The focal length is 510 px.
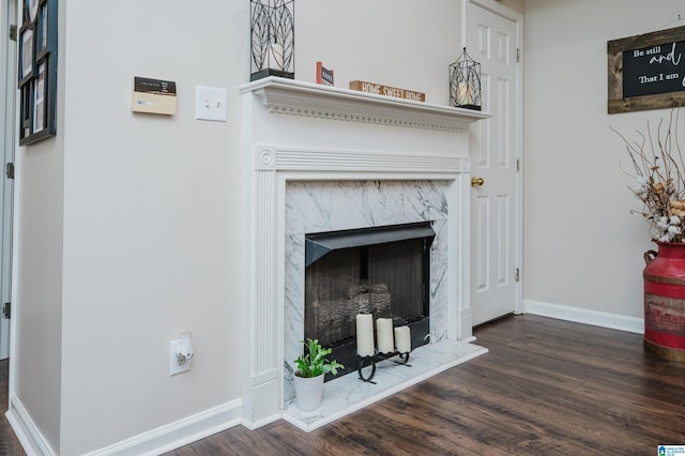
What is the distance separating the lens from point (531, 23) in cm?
367

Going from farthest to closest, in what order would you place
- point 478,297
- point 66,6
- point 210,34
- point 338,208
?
point 478,297, point 338,208, point 210,34, point 66,6

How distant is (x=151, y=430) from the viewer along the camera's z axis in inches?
69.2

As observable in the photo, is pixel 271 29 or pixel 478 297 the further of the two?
pixel 478 297

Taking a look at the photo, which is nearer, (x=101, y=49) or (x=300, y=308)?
(x=101, y=49)

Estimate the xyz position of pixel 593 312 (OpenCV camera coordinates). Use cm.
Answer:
(170, 57, 342)

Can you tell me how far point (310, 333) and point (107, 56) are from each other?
1374 mm

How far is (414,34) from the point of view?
2.77 metres

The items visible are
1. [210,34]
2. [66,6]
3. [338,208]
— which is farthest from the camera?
[338,208]

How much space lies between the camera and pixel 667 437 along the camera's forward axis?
1.84 m

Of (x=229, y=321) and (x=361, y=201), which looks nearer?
(x=229, y=321)

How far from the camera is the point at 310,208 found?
222 centimetres

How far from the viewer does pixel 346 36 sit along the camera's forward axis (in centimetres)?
239

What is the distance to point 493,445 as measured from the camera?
179 centimetres

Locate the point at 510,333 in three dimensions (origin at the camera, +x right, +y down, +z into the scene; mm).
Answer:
(1065, 670, 3213)

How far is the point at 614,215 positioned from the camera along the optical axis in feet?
10.8

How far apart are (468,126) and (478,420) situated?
1.69m

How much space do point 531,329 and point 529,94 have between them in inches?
66.3

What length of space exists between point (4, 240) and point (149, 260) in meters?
1.53

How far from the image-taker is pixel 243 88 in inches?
75.7

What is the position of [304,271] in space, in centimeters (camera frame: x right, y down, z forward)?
(-17, 19, 220)

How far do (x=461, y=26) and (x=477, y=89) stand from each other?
39 centimetres

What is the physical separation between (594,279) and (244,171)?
2.61 m
